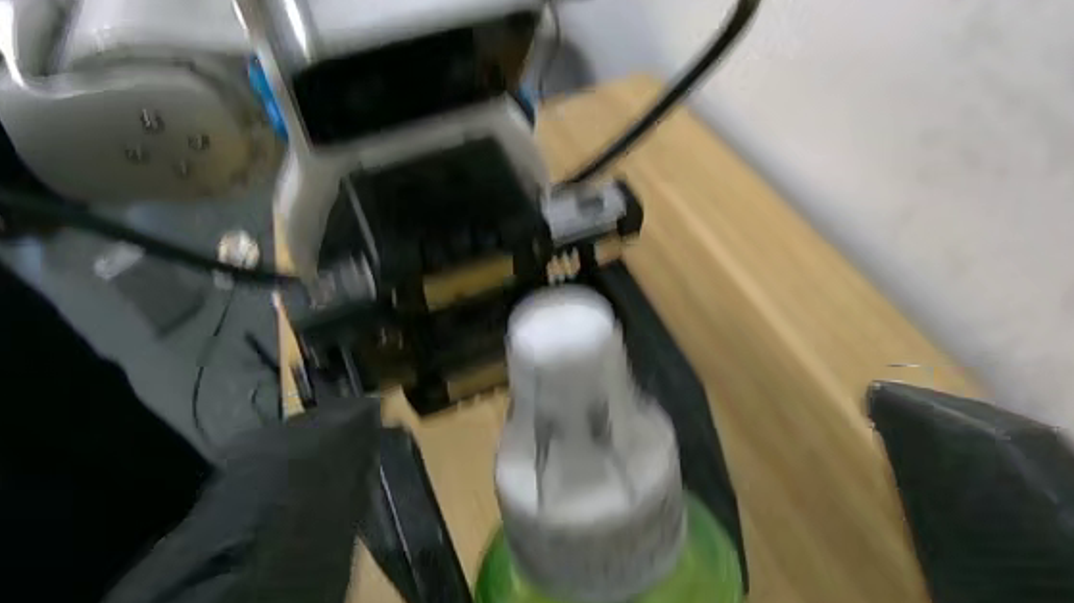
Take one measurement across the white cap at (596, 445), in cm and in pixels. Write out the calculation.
True span ≈ 2.2 cm
Endpoints: (498, 458), (673, 435)
Apparent span = √((673 − 498)² + (458 − 435)²) = 177 px
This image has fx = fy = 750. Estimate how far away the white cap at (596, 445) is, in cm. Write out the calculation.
Distance from the camera = focal length × true span ÷ apparent span = 750 × 2.2 ÷ 177 = 9.3 cm
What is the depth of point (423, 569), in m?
0.124
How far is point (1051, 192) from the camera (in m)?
0.261
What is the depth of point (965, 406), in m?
0.092
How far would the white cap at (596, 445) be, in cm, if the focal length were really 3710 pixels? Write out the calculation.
Distance from the camera = focal length × true span ÷ apparent span = 3710 × 2.2 ÷ 177 = 46.1 cm
